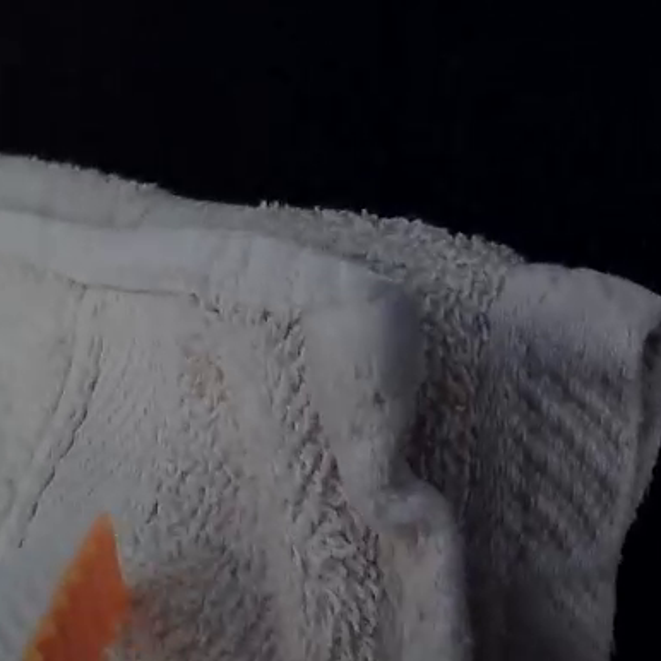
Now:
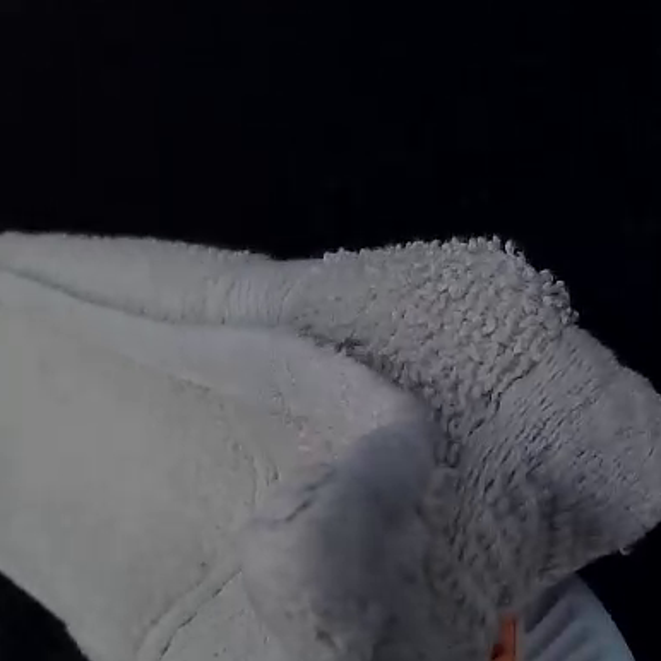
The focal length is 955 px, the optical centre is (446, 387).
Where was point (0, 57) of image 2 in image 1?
out of view
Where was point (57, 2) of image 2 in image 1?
out of view
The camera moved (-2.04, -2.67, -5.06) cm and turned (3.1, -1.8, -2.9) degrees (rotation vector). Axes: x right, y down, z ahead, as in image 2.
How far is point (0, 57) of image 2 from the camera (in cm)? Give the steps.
Match in image 1: out of view, so can't triangulate
Depth ≈ 35.1 cm
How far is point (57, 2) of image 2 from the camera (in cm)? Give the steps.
Match in image 1: out of view, so can't triangulate
Depth ≈ 33.9 cm
